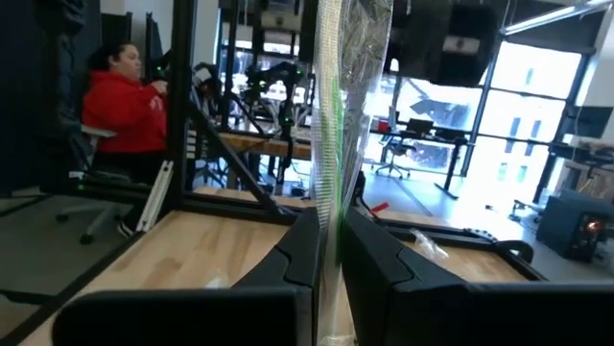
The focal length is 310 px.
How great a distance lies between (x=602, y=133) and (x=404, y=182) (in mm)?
2123

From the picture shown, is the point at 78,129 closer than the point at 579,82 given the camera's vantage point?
Yes

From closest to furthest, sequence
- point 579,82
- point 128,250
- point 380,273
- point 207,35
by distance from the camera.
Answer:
point 380,273 → point 128,250 → point 207,35 → point 579,82

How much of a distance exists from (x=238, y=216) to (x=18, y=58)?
285.4cm

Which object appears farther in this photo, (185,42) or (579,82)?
(579,82)

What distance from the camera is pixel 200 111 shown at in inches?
24.76

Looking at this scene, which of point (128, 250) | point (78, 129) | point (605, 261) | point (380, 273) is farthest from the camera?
point (605, 261)

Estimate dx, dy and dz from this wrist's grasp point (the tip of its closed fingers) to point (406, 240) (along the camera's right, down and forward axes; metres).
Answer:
(0.211, 0.135, 0.573)

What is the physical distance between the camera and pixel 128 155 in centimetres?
189.8

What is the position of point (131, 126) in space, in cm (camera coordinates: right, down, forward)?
(-103.0, -26.0, 184.9)

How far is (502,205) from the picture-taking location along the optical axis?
3.924 m

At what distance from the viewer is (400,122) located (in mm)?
4276

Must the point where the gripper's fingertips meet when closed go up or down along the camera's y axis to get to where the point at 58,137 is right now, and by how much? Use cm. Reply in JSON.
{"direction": "up", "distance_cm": 8.3}

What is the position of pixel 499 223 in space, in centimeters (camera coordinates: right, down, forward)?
(206.1, 56.4, 329.0)

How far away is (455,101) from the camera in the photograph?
14.765 feet

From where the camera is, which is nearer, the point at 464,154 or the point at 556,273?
the point at 556,273

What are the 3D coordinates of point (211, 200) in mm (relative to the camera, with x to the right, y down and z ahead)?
(-212, 68, 709)

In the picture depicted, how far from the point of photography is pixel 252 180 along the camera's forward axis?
671 mm

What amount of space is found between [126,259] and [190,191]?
10.09 inches

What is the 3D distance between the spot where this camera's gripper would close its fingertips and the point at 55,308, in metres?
0.414

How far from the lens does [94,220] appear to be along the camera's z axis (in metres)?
2.249

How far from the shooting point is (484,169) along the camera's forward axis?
452.6cm

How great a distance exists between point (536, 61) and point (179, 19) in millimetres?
5125

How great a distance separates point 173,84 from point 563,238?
3438 mm

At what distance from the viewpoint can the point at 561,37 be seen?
13.531ft

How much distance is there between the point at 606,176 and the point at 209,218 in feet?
12.553

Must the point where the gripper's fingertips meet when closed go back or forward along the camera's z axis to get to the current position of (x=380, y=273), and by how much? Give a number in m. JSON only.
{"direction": "back", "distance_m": 0.043}
